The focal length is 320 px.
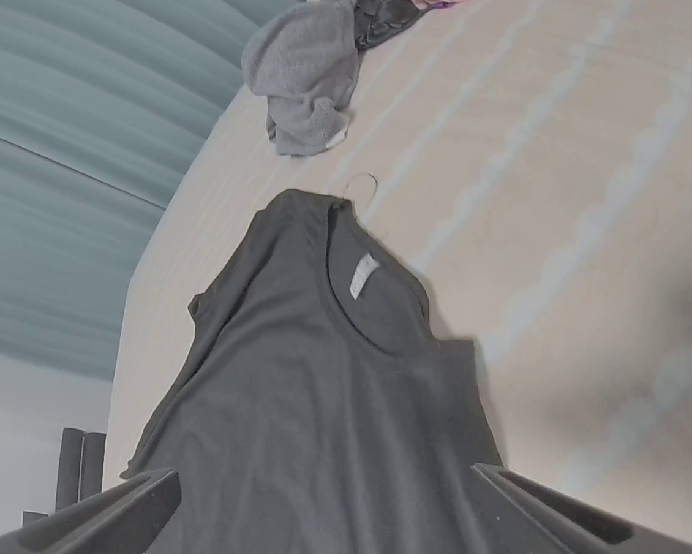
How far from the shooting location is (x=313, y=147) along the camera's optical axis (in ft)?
1.190

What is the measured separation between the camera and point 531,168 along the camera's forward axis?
181mm

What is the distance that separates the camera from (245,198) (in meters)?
0.497

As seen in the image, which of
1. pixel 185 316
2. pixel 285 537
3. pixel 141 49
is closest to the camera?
pixel 285 537

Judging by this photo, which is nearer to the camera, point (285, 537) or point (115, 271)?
point (285, 537)

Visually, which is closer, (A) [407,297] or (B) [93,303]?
(A) [407,297]

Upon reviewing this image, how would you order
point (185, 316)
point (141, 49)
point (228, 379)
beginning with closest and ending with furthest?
point (228, 379)
point (185, 316)
point (141, 49)

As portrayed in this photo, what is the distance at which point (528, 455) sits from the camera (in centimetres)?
12.6

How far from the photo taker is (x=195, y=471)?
0.999 feet

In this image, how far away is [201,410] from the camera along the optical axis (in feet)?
1.122

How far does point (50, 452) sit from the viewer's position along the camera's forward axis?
139.6 centimetres

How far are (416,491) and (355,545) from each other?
58 millimetres

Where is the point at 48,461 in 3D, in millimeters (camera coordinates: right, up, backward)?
(-1992, -1186, -1353)

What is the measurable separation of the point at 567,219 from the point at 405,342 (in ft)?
0.383

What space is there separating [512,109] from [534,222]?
9.5 centimetres

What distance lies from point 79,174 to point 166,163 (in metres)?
0.450

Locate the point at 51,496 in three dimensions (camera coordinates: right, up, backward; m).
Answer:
(-1.909, -1.379, -1.231)

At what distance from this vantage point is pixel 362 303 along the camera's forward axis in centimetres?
22.9

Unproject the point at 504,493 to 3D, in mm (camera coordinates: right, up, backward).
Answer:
(42, -54, -66)

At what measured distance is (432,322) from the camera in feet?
0.632

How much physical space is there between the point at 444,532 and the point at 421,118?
30.1 centimetres

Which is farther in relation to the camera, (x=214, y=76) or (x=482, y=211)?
(x=214, y=76)

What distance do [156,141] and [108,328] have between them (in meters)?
1.337
